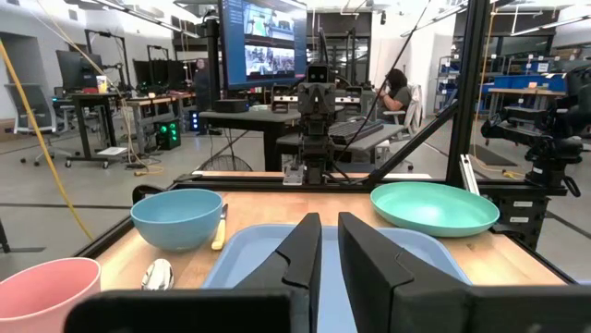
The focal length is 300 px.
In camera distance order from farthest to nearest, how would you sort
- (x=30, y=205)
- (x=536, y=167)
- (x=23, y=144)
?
(x=23, y=144) > (x=30, y=205) > (x=536, y=167)

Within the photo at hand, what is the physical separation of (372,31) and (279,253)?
5123mm

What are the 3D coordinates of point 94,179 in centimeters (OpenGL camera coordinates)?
(-247.9, -12.3, -361.4)

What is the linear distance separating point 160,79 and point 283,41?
430.3cm

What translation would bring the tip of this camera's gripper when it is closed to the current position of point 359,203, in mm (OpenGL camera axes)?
(140, -61, -617)

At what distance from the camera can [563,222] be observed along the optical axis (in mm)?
2330

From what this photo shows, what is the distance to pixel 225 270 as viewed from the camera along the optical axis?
0.447 metres

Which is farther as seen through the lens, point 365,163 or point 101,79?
point 101,79

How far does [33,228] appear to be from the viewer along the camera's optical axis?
100.37 inches

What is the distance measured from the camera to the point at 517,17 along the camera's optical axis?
15.927 ft

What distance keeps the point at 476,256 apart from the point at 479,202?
0.580 ft

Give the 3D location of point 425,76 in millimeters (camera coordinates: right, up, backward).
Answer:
(1974, 1448, -4615)

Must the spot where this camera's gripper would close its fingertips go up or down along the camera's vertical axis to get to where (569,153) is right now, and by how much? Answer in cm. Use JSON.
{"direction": "up", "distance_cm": 5.9}

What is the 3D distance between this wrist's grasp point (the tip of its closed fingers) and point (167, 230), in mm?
417

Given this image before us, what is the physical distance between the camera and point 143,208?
1.767ft

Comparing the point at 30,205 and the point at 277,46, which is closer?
the point at 277,46

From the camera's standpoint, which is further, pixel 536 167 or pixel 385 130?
pixel 385 130

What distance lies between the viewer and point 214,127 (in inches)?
53.44

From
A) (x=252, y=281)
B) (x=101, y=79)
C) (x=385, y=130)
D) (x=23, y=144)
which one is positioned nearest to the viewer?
(x=252, y=281)

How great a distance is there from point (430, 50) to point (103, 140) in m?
5.224

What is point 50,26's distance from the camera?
4651 millimetres

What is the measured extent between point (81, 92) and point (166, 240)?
4.858 meters

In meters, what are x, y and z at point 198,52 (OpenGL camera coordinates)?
(-1.807, 2.124, -5.388)

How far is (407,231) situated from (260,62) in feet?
3.492

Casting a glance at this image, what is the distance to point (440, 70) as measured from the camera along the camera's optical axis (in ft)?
15.023

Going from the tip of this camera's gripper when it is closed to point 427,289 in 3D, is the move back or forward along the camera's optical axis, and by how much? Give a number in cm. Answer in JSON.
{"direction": "back", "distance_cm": 5.4}

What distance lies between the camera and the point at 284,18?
4.759 ft
